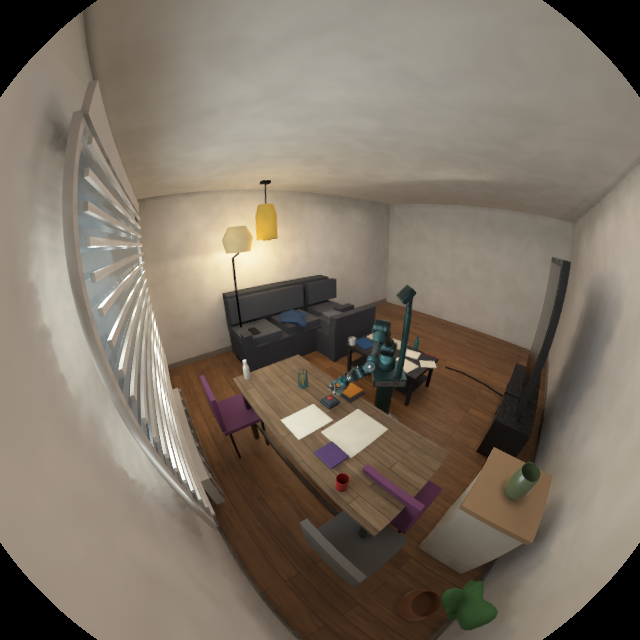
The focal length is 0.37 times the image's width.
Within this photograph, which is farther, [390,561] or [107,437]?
[390,561]

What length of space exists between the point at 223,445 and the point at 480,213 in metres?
5.812

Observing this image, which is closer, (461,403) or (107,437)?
(107,437)

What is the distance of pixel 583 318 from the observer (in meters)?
1.417

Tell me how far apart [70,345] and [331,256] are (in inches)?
185.45

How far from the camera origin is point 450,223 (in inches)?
171.43

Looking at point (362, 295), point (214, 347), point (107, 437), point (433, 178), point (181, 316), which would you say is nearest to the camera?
point (107, 437)

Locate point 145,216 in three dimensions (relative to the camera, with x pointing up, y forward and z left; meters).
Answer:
(1.456, 2.441, 2.455)

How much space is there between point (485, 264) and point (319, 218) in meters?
3.587

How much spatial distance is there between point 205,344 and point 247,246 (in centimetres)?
187.2

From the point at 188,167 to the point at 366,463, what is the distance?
9.169 ft

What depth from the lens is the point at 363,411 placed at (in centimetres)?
155.7

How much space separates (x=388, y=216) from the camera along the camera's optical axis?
555.4cm

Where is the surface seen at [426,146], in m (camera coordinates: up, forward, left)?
(1.380, 1.376, -0.847)

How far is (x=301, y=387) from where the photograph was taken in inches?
71.92

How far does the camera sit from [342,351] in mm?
3663

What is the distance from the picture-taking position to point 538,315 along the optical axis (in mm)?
3237

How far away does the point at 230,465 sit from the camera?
5.972 feet

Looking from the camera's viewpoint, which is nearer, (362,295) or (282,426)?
(282,426)

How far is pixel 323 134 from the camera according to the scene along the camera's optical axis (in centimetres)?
134.1

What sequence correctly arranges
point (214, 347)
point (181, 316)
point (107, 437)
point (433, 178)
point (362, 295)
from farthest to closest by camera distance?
1. point (362, 295)
2. point (214, 347)
3. point (181, 316)
4. point (433, 178)
5. point (107, 437)

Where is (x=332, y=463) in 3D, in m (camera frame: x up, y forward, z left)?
(-0.799, 1.141, -0.070)

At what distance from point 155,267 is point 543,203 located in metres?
5.662
